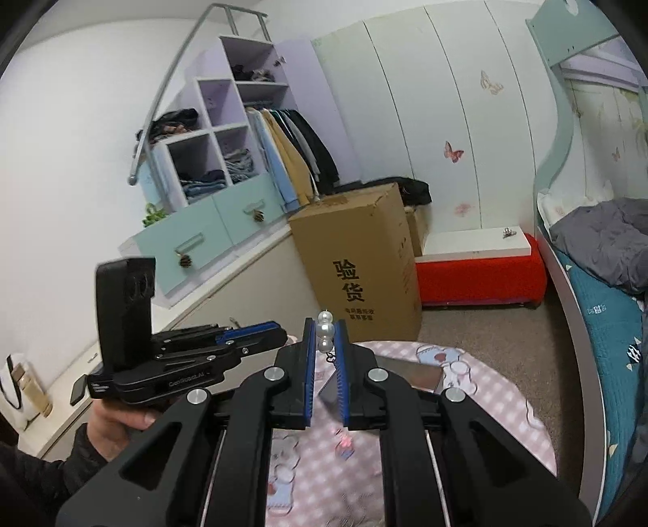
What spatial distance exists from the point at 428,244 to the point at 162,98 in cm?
178.9

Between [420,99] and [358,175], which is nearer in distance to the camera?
[420,99]

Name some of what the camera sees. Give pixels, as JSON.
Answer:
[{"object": "box", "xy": [405, 371]}]

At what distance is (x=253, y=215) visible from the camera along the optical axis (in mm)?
1105

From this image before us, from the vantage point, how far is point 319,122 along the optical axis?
1.400 meters

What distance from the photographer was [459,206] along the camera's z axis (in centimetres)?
135.7

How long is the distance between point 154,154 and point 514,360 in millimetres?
1828

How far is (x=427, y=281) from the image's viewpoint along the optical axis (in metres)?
1.313

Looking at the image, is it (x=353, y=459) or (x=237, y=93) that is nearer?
(x=353, y=459)

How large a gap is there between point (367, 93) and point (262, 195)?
35.64 inches

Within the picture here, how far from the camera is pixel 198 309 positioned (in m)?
0.772

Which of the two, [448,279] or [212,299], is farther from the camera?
[448,279]

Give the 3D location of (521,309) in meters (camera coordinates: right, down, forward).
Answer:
(1.162, 0.260, 1.110)

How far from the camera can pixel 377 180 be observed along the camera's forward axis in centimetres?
142.3

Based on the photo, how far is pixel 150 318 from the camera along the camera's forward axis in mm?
178

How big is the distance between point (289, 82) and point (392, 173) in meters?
0.914

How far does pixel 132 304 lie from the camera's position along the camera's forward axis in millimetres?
142

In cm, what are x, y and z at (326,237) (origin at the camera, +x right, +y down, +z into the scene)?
(1.4, -11.5, 105.0)
